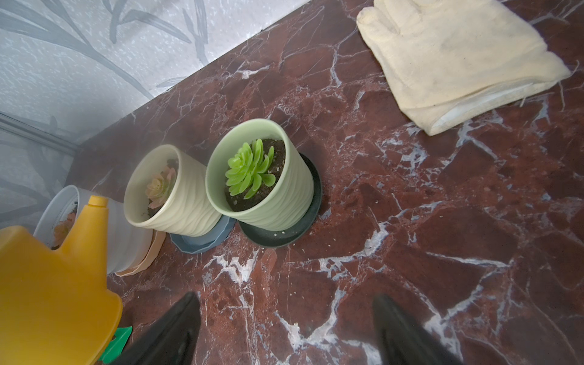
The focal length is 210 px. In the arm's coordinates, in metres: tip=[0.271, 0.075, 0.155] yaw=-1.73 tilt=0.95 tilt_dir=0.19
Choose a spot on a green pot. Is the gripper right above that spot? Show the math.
Green pot: pixel (285, 203)
Where the gripper would land: (347, 288)
Gap right in the image ≈ -0.040 m
Gap up in the image ≈ 0.074 m
Image right, in the arm's axes = (cos(yaw), sin(yaw)) = (cos(-1.73), sin(-1.73)) = (-0.159, -0.987)
Image up, in the arm's axes = (-sin(yaw), cos(yaw)) = (0.987, -0.159)
Move = gap right * image right + gap up * image up = -0.040 * (-0.159, -0.987) + 0.074 * (0.987, -0.159) = (0.079, 0.028) m
Target = tip + move = (0.271, 0.075) + (0.079, 0.028) = (0.350, 0.103) m
Length of the move = sqrt(0.079^2 + 0.028^2) = 0.084 m
Lined up (within 0.02 m)? 0.084 >= 0.02, so no
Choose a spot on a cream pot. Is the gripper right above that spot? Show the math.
Cream pot: pixel (189, 209)
Where the gripper would land: (347, 288)
Gap right in the image ≈ -0.171 m
Gap up in the image ≈ 0.083 m
Image right, in the arm's axes = (cos(yaw), sin(yaw)) = (cos(-1.73), sin(-1.73)) = (-0.159, -0.987)
Image up, in the arm's axes = (-sin(yaw), cos(yaw)) = (0.987, -0.159)
Move = gap right * image right + gap up * image up = -0.171 * (-0.159, -0.987) + 0.083 * (0.987, -0.159) = (0.109, 0.156) m
Target = tip + move = (0.271, 0.075) + (0.109, 0.156) = (0.380, 0.231) m
Length of the move = sqrt(0.109^2 + 0.156^2) = 0.190 m
Lined up (within 0.02 m)? 0.190 >= 0.02, so no
